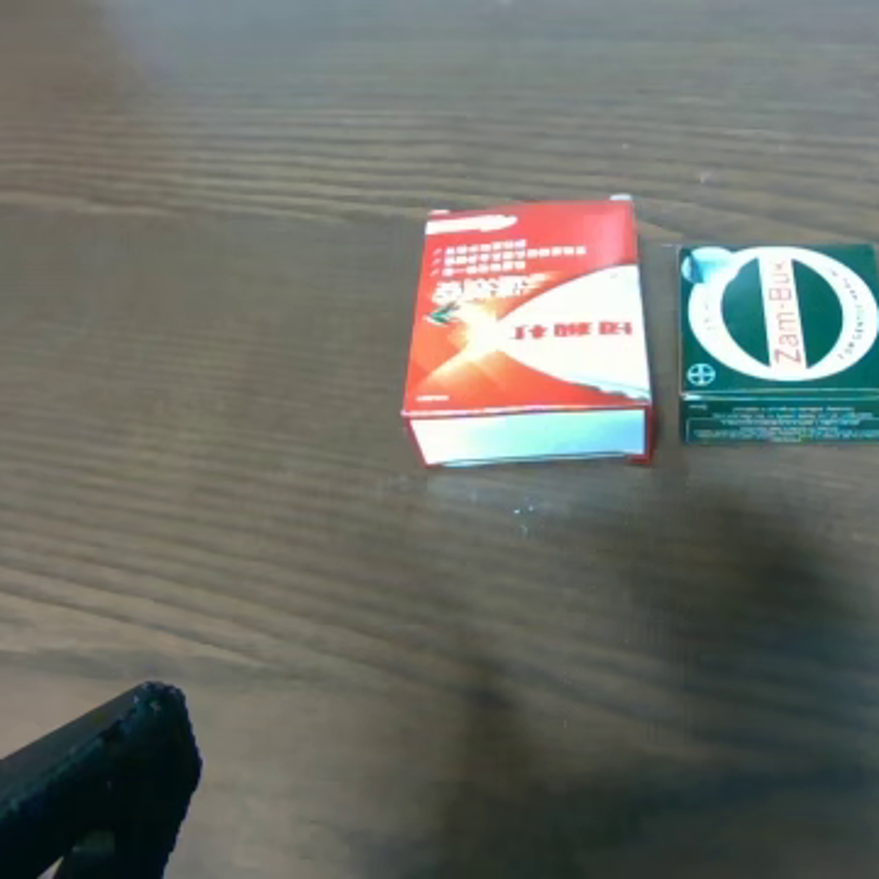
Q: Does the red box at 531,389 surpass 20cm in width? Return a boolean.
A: false
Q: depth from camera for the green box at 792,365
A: 22.6cm
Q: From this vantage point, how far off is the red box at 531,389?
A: 22.6cm
